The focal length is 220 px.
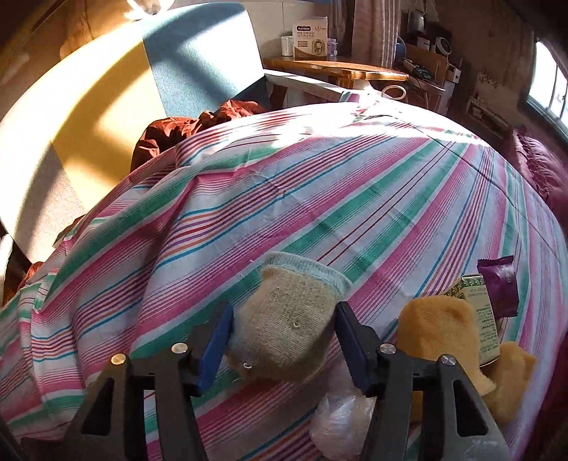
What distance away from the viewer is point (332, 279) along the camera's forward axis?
12.4cm

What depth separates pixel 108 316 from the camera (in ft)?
0.456

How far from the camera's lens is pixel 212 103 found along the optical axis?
0.579m

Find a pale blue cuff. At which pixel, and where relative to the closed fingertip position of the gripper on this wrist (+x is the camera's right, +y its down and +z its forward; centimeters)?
(307, 265), offset (1.5, -2.4, -0.3)

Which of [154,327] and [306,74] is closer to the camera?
[154,327]

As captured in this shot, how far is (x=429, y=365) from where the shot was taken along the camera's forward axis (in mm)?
64

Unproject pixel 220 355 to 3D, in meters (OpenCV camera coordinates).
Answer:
(-0.028, 0.049, 0.089)

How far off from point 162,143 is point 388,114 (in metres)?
0.473

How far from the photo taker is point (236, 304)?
0.151 m

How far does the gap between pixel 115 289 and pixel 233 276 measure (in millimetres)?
115

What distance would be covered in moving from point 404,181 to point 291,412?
263 millimetres

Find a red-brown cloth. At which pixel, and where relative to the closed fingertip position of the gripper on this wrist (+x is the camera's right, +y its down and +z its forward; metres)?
[185, 131], offset (-0.188, -0.261, 0.217)

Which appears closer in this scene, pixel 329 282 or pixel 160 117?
pixel 329 282

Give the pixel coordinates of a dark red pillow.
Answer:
[547,170]

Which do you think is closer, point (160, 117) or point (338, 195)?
point (338, 195)

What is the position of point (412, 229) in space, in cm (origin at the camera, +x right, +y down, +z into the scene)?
(12.8, -1.8, 18.7)

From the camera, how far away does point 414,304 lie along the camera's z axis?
0.359 feet

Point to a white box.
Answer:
(308, 37)

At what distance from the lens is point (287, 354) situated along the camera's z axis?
0.097 metres

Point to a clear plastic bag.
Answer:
[340, 418]

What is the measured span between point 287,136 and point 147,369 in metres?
0.298

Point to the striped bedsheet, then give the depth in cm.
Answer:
(319, 198), 21.0 cm

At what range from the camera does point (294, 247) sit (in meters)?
0.178
